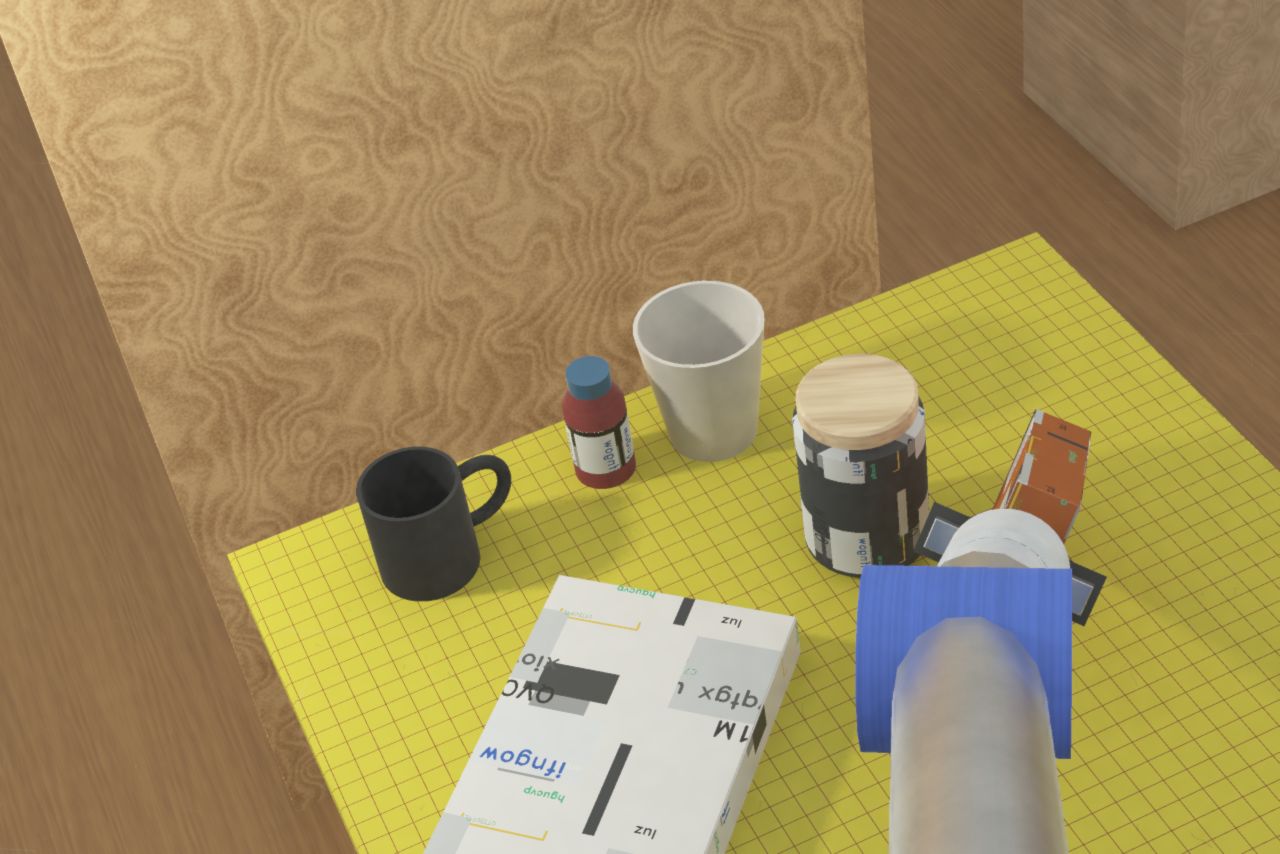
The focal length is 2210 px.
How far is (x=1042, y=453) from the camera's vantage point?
1.317 meters

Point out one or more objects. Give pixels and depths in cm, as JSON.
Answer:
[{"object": "jar", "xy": [861, 463], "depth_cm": 136.0}, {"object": "bottle", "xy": [597, 425], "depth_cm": 148.8}]

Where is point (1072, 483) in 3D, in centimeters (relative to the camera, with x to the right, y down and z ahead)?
(25.0, 3.3, 128.1)

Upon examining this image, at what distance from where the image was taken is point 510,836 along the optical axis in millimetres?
1283

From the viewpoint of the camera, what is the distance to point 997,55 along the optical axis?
2933mm

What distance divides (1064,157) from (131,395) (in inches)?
46.45

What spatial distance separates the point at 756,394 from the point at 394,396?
478 mm

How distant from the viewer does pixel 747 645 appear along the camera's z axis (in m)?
1.366

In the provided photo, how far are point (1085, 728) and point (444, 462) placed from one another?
0.448m

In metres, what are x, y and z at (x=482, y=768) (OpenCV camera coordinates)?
(-0.094, 0.204, 1.322)

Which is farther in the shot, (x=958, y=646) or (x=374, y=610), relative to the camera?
(x=374, y=610)

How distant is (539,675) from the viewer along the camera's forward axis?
136.9 cm

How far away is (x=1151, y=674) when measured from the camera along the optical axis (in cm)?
135.3

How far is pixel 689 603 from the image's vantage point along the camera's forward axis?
1.397 meters

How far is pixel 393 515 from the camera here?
1.498 meters

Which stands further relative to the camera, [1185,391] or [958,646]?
[1185,391]

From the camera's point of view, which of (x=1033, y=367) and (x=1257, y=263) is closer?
(x=1033, y=367)

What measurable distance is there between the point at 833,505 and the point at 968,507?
12.6cm
